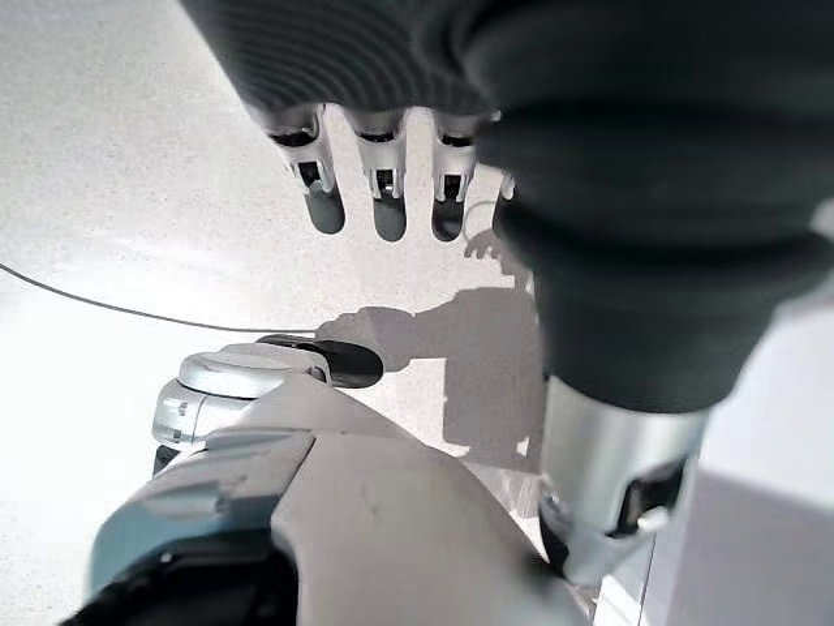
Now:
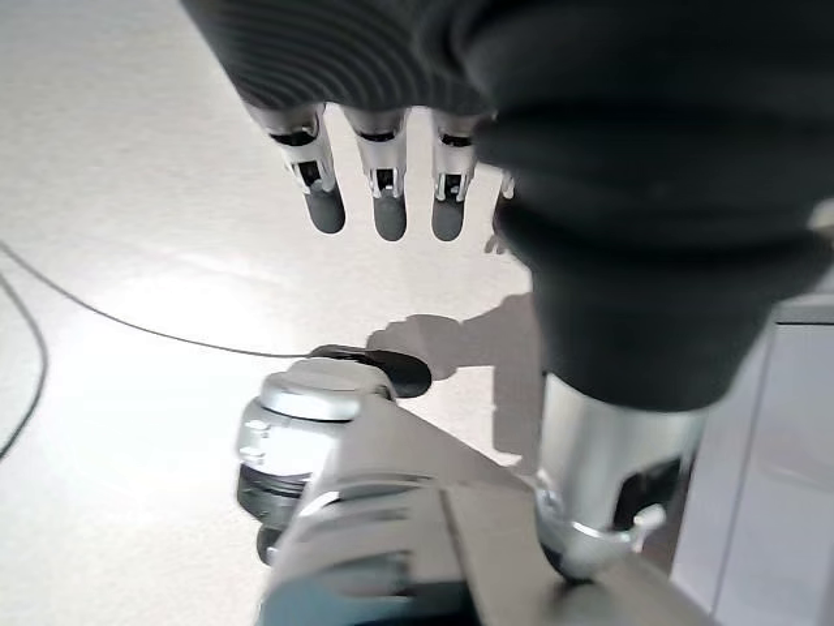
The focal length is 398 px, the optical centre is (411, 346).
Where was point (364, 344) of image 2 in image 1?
[312, 334]
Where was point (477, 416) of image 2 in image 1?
[427, 406]
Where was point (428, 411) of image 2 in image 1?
[376, 400]
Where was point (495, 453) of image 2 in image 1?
[444, 442]
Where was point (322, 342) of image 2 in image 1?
[268, 331]
